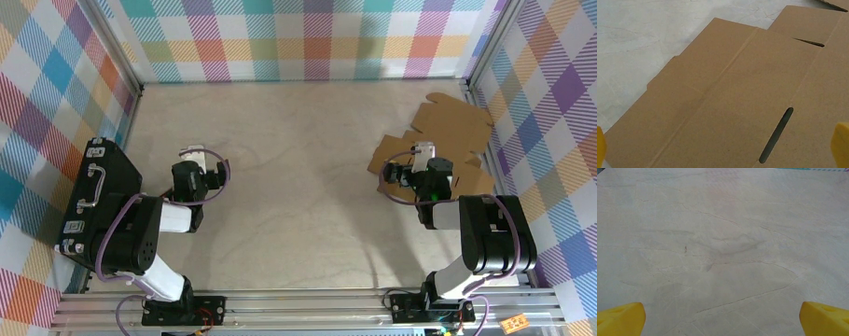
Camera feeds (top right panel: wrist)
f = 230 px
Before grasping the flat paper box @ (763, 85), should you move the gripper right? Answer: Yes
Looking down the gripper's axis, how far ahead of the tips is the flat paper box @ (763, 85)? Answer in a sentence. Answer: Projected onto the approach axis, the distance from the fingertips to the flat paper box @ (763, 85) comes to 6.6 centimeters.
